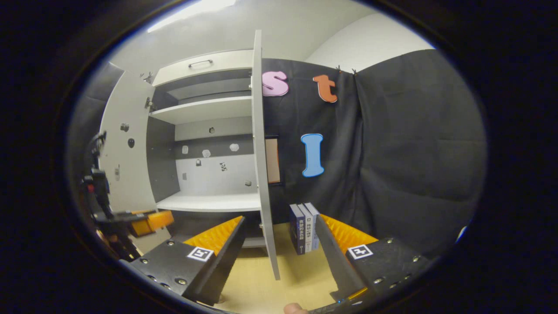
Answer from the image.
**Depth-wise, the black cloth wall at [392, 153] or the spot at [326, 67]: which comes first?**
The black cloth wall at [392, 153]

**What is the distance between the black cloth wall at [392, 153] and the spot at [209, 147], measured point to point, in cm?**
109.8 cm

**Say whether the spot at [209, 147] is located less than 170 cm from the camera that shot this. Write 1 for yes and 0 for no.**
1

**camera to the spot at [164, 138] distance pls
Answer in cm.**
56.3 cm

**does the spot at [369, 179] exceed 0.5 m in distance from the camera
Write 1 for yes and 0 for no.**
1

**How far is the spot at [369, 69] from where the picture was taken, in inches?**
25.1 in

